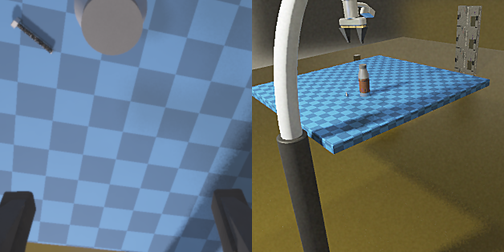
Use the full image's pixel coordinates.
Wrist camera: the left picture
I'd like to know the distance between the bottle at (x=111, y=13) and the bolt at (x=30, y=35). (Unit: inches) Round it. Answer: The distance is about 6 inches.
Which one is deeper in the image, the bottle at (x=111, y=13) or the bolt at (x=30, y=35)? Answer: The bolt is further away.
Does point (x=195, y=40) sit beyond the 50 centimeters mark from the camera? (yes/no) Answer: no
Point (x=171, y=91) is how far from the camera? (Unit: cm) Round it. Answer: It's roughly 33 centimeters from the lens.
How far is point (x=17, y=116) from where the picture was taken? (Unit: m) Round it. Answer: Point (x=17, y=116) sits about 0.33 meters away.
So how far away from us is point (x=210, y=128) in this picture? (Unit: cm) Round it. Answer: Around 35 centimeters.
